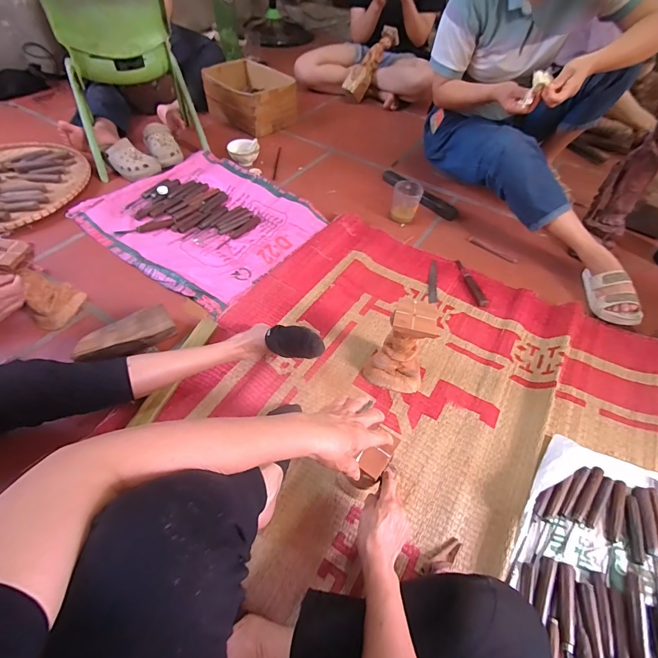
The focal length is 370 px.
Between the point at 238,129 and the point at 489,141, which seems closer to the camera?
the point at 489,141

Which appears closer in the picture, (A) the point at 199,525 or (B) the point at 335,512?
(A) the point at 199,525

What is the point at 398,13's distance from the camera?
146.0cm

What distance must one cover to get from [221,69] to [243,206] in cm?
68.2

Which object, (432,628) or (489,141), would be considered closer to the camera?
(432,628)

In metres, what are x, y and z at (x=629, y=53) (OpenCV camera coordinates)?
(0.672, -0.617, 0.818)

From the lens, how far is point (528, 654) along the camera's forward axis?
41.4cm

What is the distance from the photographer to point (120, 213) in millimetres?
1068

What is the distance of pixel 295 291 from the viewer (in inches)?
36.15

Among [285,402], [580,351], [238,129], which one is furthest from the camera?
[238,129]

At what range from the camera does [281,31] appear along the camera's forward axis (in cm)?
207.5

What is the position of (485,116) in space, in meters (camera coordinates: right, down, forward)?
(0.470, -0.640, 1.101)

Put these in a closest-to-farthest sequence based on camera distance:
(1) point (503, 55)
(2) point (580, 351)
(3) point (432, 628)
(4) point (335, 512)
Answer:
(3) point (432, 628) → (4) point (335, 512) → (2) point (580, 351) → (1) point (503, 55)

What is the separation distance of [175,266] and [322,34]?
6.526 ft

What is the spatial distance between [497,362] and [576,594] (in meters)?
0.427

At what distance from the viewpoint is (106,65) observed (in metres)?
1.022

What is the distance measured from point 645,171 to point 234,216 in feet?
3.544

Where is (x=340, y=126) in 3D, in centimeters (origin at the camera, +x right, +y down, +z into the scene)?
(5.1, -93.3, 168.4)

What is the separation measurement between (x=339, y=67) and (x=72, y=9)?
1050 millimetres

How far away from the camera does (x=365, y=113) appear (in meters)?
1.638

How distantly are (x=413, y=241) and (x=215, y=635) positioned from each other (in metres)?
0.997

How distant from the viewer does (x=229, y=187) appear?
115.9 cm

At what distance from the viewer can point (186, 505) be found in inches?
9.92
